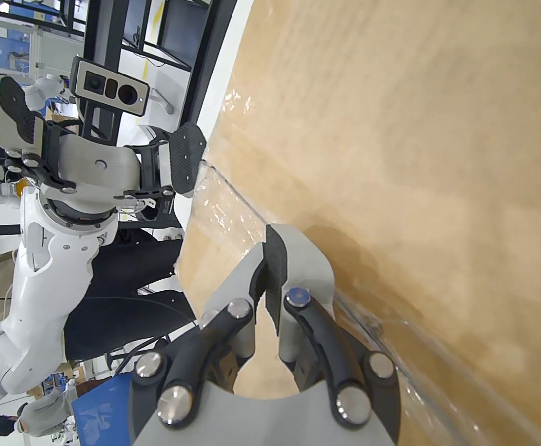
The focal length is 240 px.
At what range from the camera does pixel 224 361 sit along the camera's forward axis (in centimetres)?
7.4

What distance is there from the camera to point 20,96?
130 mm

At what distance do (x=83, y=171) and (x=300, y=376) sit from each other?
204mm

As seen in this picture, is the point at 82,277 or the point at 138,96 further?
the point at 82,277

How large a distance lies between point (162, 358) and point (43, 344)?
435mm

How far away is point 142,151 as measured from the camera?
0.687 ft

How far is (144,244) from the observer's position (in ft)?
2.828

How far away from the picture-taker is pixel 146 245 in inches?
33.83

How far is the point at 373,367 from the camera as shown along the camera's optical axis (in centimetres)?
6.4

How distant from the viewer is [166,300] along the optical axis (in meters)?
0.851

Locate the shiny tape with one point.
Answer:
(223, 201)

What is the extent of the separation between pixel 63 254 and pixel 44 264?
3.5 centimetres

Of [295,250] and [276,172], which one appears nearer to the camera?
[295,250]

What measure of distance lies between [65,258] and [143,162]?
175 mm

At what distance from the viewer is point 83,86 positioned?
205 millimetres

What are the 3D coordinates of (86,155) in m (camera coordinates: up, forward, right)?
(0.051, 0.182, -0.141)

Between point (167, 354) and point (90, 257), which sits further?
point (90, 257)

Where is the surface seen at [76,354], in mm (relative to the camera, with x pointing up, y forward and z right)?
(-357, 629, -528)
